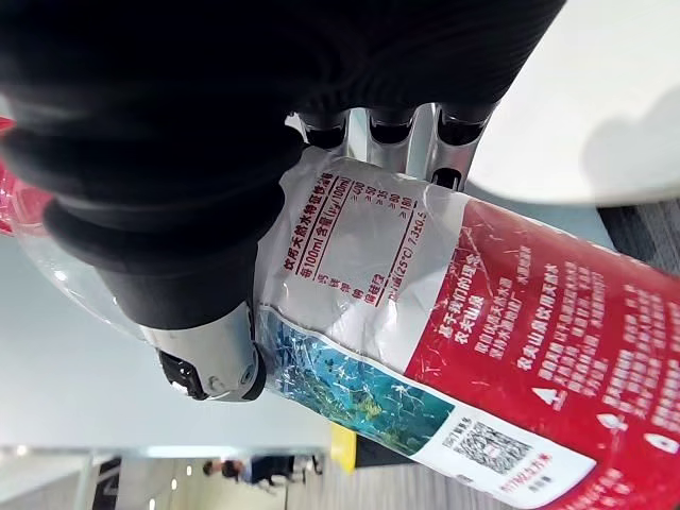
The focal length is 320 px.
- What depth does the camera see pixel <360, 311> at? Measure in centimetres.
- 8.1 cm
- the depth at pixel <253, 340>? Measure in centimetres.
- 8.9 cm
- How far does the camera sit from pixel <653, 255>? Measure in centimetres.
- 61.3 cm
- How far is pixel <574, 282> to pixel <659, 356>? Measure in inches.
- 1.0 in
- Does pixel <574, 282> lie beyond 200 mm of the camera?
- no
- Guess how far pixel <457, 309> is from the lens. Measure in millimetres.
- 80 mm
